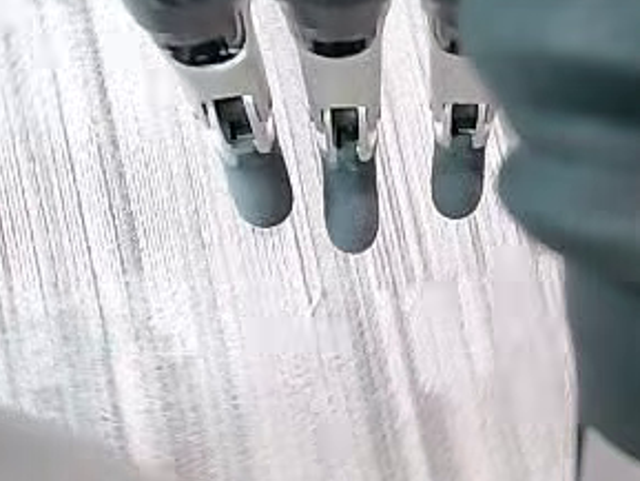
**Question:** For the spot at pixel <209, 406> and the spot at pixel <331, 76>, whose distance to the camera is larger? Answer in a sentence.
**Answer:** The spot at pixel <209, 406> is more distant.

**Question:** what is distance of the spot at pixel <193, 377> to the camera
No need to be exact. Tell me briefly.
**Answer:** 553 mm from the camera.

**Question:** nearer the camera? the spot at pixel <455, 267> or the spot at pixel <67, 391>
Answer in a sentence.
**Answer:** The spot at pixel <67, 391> is nearer the lens.

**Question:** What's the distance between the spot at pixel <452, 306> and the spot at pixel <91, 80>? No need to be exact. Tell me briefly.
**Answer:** Close to 383 mm.

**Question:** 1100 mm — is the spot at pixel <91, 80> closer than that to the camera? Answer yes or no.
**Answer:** yes

